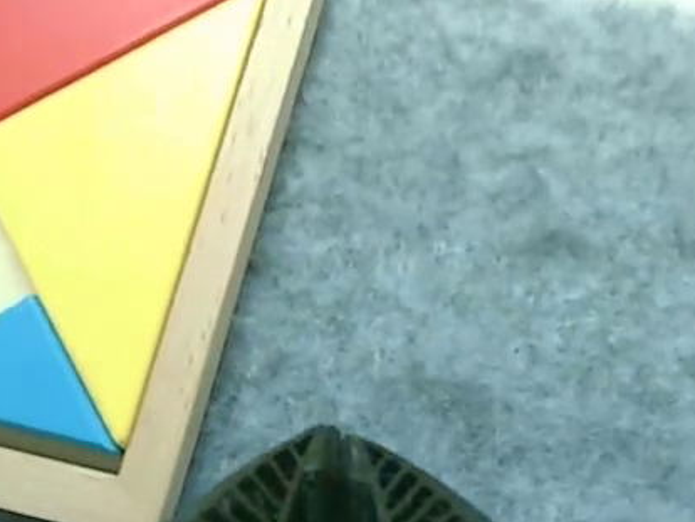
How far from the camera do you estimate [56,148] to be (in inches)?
5.77

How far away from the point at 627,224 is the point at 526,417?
0.139 feet

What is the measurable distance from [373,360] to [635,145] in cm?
6.7

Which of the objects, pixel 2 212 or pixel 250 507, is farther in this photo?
pixel 2 212

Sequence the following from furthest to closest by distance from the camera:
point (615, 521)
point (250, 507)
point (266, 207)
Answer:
point (266, 207), point (615, 521), point (250, 507)

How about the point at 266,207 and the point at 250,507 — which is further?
the point at 266,207

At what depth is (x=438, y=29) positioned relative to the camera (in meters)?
0.159

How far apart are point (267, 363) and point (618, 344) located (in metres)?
0.066

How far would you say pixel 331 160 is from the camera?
5.99 inches

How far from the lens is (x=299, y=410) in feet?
0.455

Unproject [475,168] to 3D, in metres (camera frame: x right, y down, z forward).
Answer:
(0.025, -0.018, 0.149)

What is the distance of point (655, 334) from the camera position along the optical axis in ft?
0.454

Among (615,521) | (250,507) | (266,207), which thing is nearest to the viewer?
(250,507)

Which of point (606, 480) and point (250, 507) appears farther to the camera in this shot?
point (606, 480)

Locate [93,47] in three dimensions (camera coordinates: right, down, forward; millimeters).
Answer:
(-49, -41, 152)

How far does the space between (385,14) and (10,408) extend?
0.343 ft

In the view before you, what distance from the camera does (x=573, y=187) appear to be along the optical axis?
147mm

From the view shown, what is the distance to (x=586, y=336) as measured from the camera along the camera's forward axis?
139 millimetres

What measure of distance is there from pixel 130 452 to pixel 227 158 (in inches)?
2.20

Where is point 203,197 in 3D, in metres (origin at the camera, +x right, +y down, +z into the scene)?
(-0.026, -0.012, 0.143)

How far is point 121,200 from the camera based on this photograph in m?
0.143

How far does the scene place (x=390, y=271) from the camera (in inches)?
5.70
